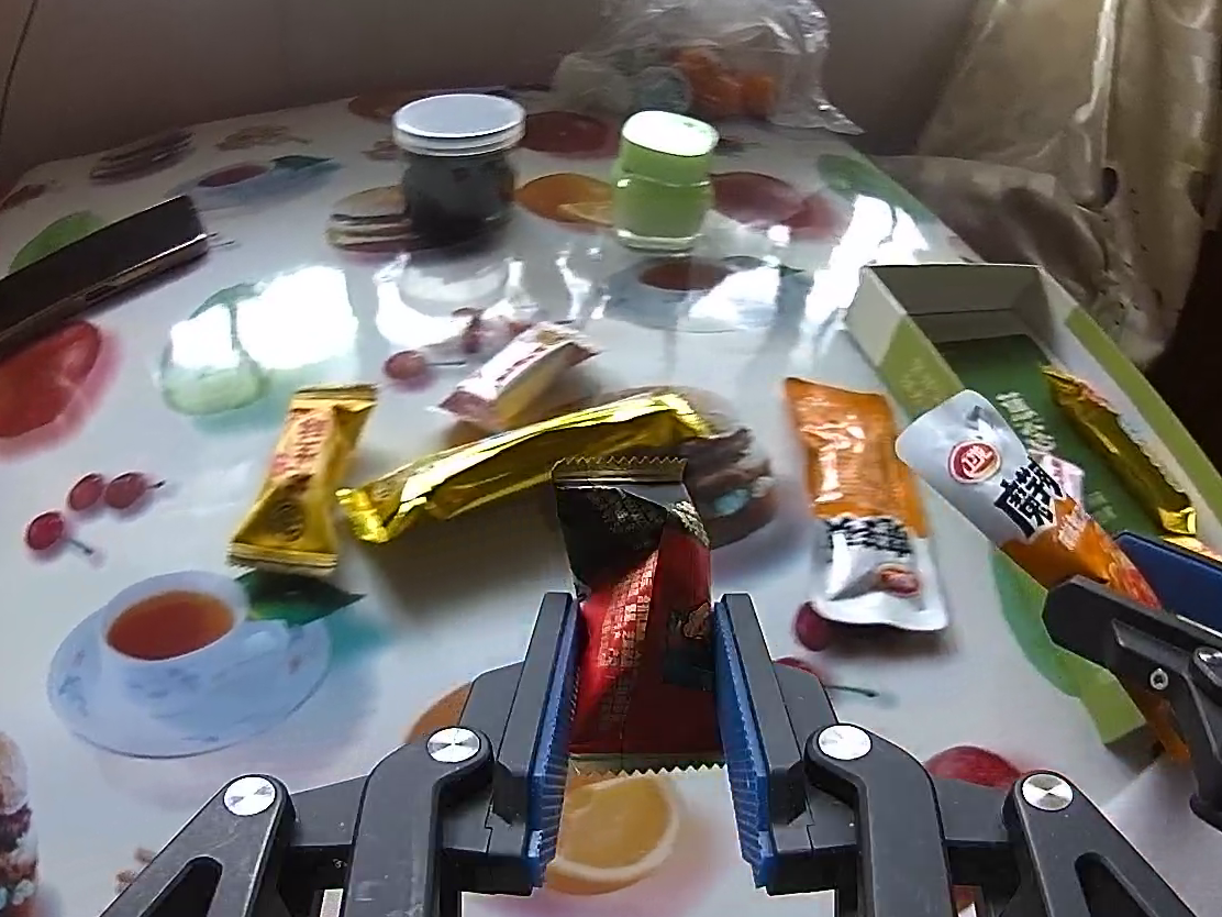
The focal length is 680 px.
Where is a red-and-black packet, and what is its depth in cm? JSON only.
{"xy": [629, 521], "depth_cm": 11.6}
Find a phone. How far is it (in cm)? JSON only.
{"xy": [128, 253], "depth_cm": 28.7}
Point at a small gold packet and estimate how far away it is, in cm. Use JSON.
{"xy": [292, 521], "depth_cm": 20.1}
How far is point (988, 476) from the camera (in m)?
0.158
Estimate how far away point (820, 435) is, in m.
0.272
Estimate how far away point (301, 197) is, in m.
0.357
